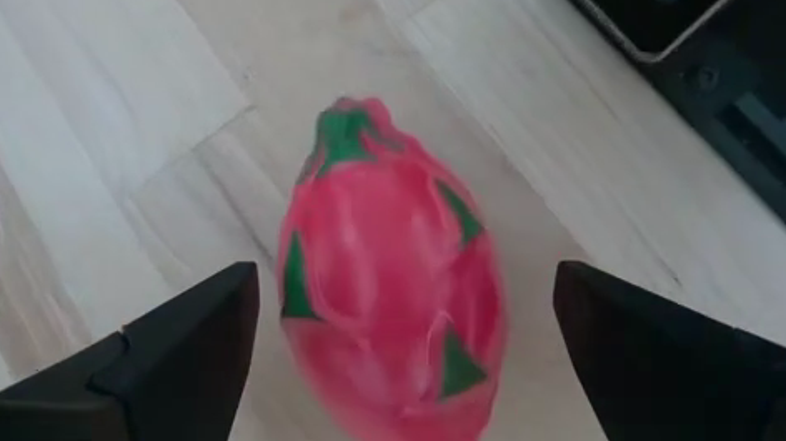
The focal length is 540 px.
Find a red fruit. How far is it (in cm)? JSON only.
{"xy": [393, 308], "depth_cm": 9.2}
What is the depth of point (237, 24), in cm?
15.9
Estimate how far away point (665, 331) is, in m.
0.07
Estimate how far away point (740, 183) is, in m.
0.14
